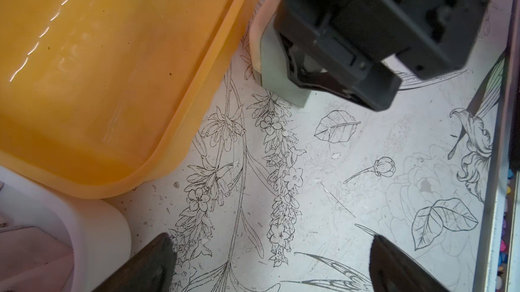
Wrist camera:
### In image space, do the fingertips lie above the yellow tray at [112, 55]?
No.

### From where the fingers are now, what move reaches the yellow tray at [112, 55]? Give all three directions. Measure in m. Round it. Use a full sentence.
Move 0.18 metres to the left, 0.06 metres up and 0.17 metres forward.

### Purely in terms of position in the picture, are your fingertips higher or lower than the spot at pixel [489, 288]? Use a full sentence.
The fingertips are higher in the picture.

